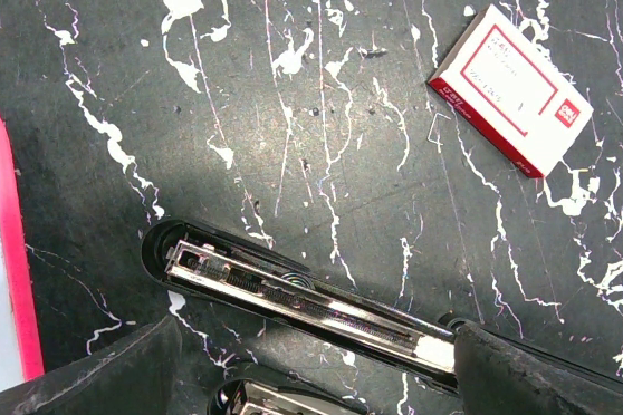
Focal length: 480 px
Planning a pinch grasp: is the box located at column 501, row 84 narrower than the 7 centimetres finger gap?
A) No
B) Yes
B
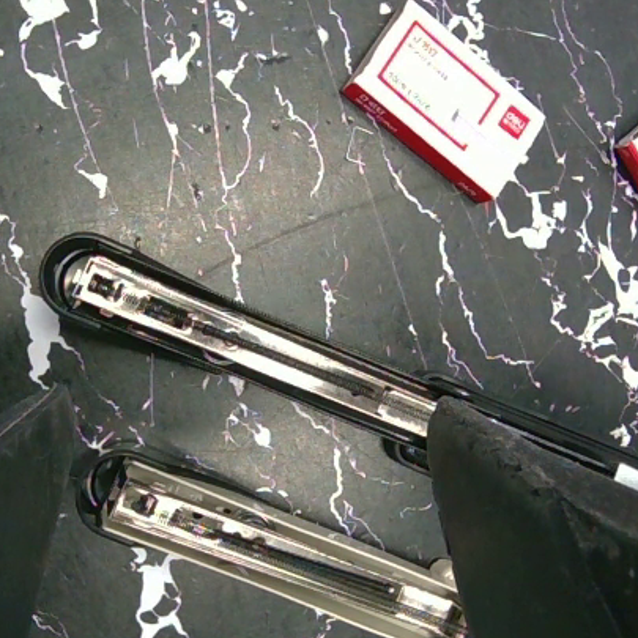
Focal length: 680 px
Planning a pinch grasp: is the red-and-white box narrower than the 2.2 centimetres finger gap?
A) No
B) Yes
A
